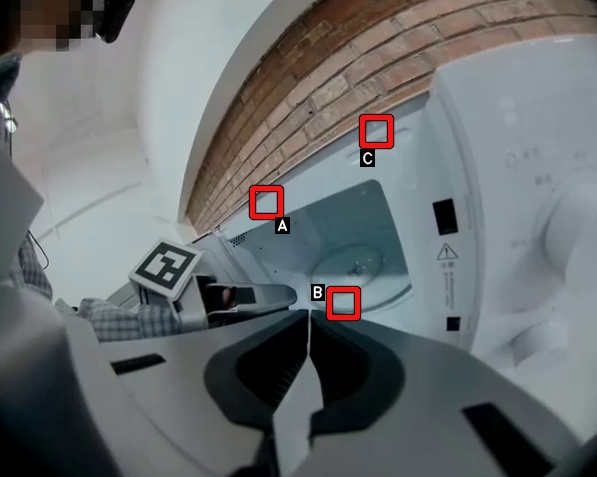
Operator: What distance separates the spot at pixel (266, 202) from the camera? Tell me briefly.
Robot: Roughly 6.4 inches from the viewpoint.
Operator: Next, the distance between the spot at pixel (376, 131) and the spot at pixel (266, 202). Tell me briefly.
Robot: About 4.7 inches.
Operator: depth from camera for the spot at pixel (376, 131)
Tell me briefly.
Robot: Its depth is about 3.0 inches.
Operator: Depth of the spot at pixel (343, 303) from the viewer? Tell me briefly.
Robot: Its depth is about 11.1 inches.
